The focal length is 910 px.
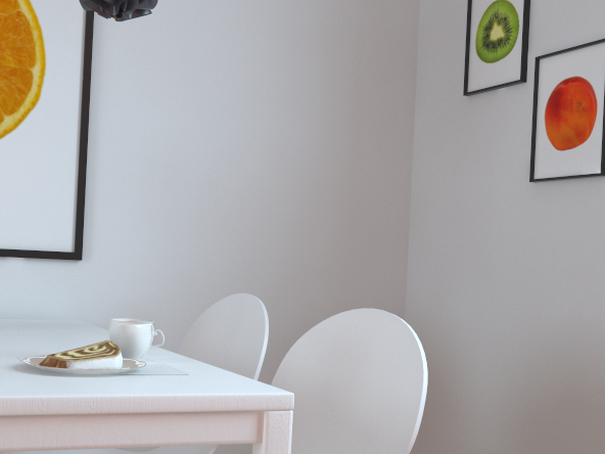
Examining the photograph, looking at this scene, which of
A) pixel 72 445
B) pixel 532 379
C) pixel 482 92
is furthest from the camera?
pixel 482 92

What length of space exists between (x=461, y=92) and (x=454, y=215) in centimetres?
36

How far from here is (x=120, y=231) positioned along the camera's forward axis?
2465mm

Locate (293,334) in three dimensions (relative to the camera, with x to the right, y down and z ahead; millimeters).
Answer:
(-27, 322, 2708)

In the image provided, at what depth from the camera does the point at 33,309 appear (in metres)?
2.35

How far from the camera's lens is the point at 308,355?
1874mm

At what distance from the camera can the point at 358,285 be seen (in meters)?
2.81

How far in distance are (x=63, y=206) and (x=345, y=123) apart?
2.99 feet

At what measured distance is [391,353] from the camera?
170cm

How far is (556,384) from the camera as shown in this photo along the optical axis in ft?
7.51

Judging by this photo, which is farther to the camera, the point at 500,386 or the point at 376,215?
the point at 376,215

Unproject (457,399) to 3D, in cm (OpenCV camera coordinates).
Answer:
(44, 49, 263)

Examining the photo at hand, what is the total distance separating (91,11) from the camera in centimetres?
242

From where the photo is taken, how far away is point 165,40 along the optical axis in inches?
99.8

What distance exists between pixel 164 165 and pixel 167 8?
1.44ft

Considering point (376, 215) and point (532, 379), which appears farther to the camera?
point (376, 215)

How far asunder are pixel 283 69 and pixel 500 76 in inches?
24.3

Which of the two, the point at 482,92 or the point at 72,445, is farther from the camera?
the point at 482,92

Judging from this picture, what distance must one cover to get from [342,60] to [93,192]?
0.88 metres

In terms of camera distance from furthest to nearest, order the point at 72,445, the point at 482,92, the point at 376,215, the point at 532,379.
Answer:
the point at 376,215 > the point at 482,92 > the point at 532,379 > the point at 72,445

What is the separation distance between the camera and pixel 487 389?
252 cm

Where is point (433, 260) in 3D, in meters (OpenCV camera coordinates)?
(0.39, 0.10, 2.77)

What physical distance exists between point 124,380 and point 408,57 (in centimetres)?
189
